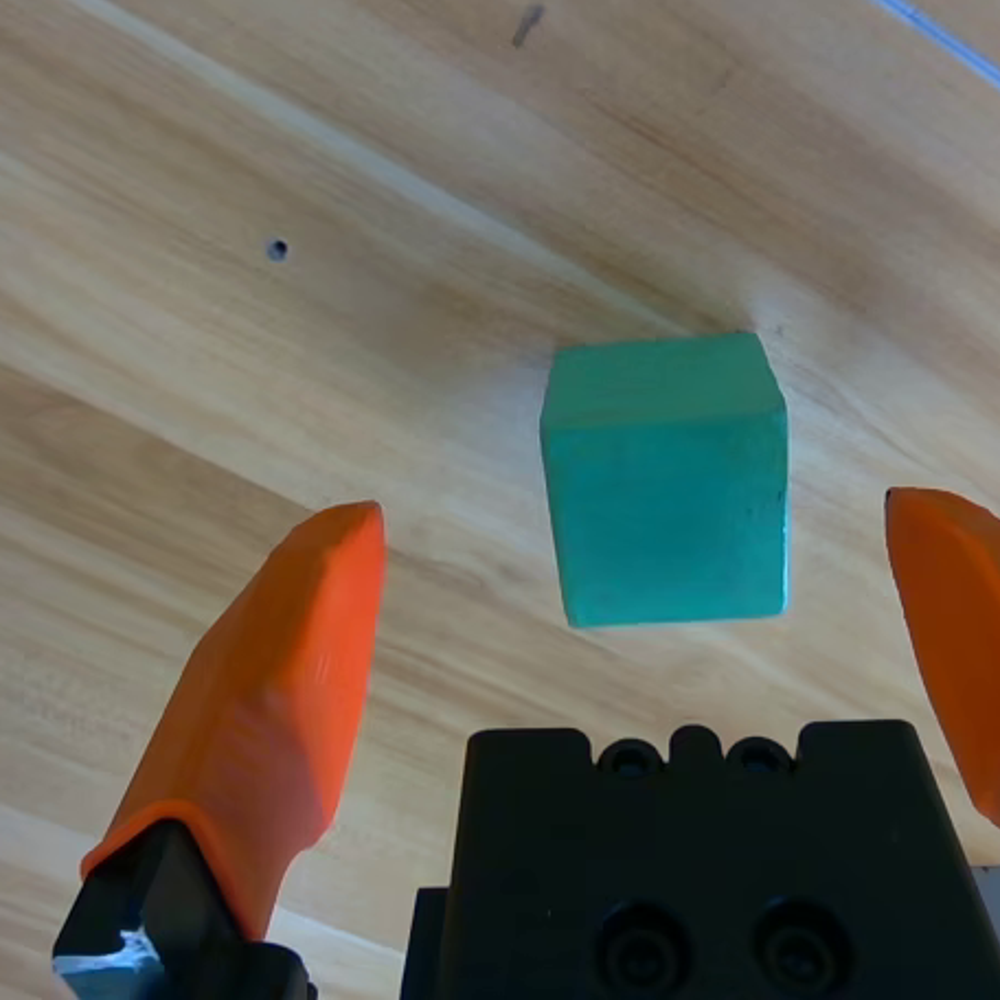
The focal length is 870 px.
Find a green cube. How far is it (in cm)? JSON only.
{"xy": [669, 481], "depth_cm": 14.3}
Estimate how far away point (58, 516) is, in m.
0.199
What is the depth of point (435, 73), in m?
0.152
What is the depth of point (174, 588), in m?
0.208
